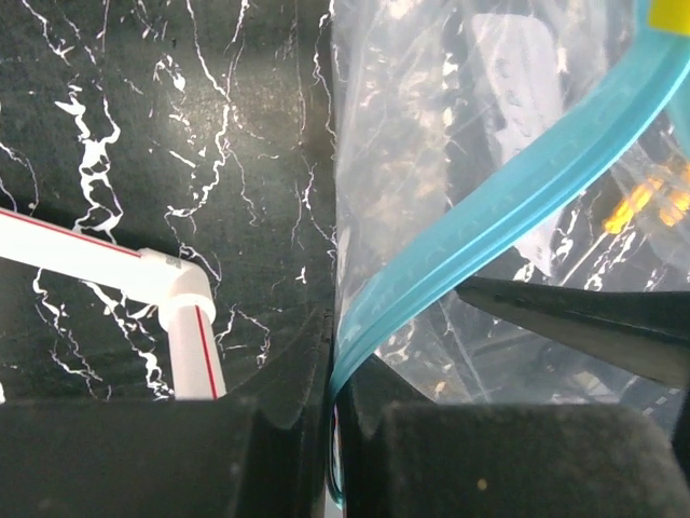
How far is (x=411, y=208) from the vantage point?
0.37 meters

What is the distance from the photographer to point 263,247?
0.34 m

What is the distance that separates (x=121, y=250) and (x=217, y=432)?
28.1 centimetres

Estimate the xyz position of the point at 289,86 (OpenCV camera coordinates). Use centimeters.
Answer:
(-3.3, -10.3, 27.8)

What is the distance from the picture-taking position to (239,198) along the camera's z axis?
0.31 meters

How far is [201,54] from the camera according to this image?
253 millimetres

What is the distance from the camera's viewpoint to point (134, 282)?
283 mm

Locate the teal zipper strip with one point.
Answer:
(494,205)

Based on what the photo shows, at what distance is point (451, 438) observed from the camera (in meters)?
0.03

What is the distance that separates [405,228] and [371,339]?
287 mm

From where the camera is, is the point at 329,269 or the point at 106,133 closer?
the point at 106,133

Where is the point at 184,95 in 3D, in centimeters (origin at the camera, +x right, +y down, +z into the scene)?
(-9.0, -9.2, 26.1)

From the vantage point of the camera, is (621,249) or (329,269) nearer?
(329,269)

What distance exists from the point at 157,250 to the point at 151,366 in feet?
0.35

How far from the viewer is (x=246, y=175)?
0.986 feet

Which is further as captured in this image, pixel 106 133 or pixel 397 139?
pixel 397 139

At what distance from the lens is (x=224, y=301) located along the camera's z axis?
35.1cm

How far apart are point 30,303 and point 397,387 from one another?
0.30m
